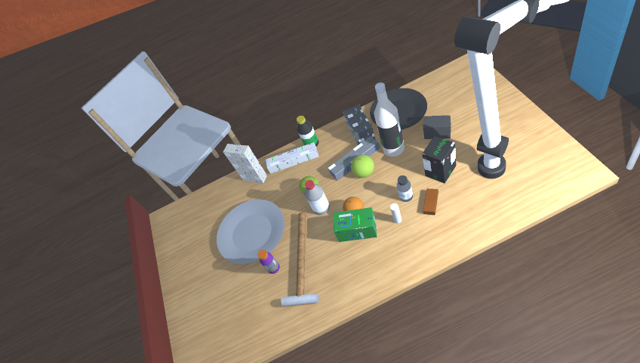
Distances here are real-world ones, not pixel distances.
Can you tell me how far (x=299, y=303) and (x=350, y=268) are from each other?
0.612ft

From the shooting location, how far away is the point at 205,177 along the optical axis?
2837 millimetres

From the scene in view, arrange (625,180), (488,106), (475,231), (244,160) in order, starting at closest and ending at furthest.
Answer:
(488,106) < (475,231) < (244,160) < (625,180)

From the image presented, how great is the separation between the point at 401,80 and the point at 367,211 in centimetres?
168.8

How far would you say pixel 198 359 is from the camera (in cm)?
133.3

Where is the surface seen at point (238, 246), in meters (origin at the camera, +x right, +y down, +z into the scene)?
(-0.280, 0.221, 1.524)

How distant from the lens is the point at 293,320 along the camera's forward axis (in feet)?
4.34

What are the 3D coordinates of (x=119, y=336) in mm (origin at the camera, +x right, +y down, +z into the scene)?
(-1051, 814, 2340)

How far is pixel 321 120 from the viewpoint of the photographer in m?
2.85

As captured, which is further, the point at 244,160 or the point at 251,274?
the point at 244,160

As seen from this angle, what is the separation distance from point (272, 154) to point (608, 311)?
1.48 metres

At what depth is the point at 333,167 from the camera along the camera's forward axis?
156.4 centimetres

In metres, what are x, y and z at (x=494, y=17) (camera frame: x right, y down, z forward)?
(0.381, -0.356, 0.973)

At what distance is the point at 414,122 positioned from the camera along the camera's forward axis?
1.61m

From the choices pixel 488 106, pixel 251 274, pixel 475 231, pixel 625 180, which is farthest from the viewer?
pixel 625 180

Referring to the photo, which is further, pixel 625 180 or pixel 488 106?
pixel 625 180

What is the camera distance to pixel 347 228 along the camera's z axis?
1.37 meters

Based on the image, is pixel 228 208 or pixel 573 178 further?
pixel 228 208

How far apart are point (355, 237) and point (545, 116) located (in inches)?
29.76

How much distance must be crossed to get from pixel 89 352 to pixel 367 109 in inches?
75.48

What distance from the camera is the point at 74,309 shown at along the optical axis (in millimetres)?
2522

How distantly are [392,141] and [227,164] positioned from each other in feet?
5.21

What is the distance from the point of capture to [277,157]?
1.66 meters
